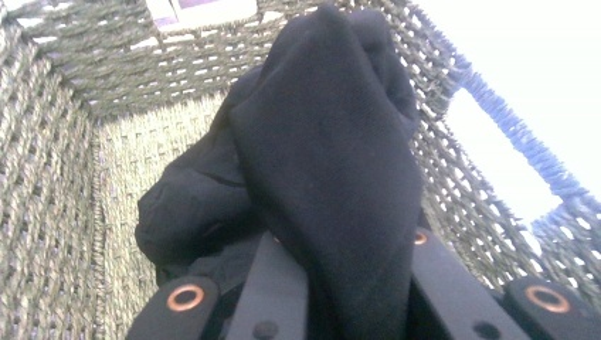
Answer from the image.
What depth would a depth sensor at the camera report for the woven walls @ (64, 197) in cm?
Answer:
19.8
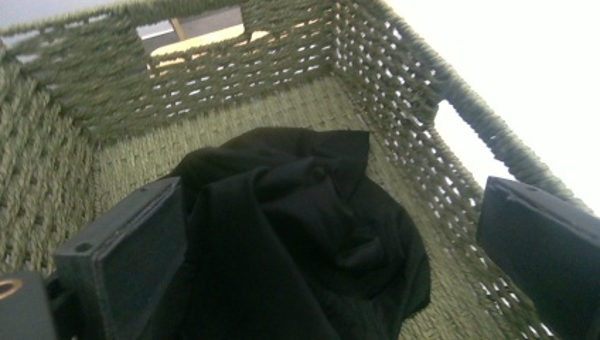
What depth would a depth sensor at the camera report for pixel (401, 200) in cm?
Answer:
25.0
